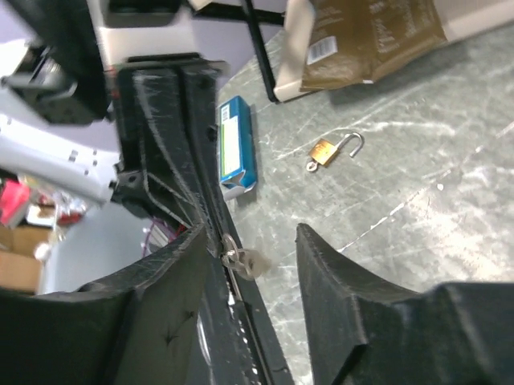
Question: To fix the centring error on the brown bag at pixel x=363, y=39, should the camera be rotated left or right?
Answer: right

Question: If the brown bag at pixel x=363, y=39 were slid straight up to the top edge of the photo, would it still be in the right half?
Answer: yes

